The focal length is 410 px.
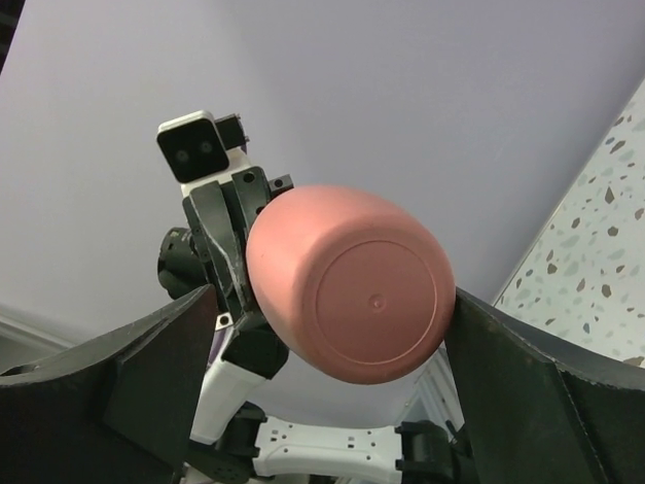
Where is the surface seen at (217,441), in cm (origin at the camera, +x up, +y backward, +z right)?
(-26.0, -52.5, -13.7)

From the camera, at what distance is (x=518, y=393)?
0.08 m

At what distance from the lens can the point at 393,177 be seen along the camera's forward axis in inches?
28.16

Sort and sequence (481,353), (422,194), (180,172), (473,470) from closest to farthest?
(481,353), (180,172), (473,470), (422,194)

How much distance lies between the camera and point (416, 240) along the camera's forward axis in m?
0.12

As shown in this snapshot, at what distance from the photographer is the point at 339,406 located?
0.86 metres

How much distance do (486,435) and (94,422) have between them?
9.1 cm

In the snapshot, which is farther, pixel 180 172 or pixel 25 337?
pixel 25 337

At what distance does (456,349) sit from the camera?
128 mm

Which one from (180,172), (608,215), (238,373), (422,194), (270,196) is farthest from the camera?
(422,194)

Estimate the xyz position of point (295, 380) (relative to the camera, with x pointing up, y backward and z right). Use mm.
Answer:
(-287, -837, -55)

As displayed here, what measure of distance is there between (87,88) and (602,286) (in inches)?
32.50

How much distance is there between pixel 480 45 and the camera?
656 millimetres

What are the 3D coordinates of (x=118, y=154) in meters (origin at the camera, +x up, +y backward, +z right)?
(0.146, -0.687, -0.343)

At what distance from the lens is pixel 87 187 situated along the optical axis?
0.70m

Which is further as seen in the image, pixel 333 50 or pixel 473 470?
pixel 333 50

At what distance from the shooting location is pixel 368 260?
0.12 meters

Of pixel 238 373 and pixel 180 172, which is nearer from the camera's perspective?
pixel 180 172

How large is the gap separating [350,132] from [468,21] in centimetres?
25.7

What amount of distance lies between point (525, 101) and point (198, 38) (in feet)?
1.81

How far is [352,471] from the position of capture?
1.710ft

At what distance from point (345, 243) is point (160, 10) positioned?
2.211 feet
